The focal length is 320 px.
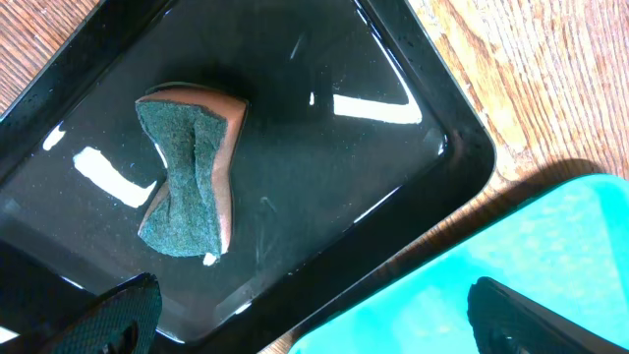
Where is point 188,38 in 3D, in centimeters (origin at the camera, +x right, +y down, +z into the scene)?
(-6.6, -7.2, 16.3)

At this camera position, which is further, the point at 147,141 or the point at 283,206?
the point at 283,206

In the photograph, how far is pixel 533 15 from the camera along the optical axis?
183 millimetres

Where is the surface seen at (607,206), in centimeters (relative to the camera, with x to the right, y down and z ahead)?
(22.8, 2.3, 24.7)

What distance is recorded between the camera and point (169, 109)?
15.3cm

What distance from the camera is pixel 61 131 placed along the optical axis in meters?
0.17

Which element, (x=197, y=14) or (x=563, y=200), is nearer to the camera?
(x=197, y=14)

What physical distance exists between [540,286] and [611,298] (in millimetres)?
85

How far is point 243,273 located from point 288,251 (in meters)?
0.04

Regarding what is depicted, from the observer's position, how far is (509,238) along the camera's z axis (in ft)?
0.83

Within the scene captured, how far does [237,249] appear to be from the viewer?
0.22 metres

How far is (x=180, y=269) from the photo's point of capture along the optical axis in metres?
0.22

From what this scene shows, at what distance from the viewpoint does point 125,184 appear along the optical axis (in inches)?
7.58

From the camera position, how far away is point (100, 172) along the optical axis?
18.8 centimetres

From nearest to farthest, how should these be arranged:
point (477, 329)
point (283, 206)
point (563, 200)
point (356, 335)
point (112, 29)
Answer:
1. point (477, 329)
2. point (112, 29)
3. point (283, 206)
4. point (563, 200)
5. point (356, 335)

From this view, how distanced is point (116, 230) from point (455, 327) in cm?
29.0

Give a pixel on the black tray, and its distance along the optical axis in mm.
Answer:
(462, 147), 192 mm

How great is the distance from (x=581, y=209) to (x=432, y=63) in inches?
7.73
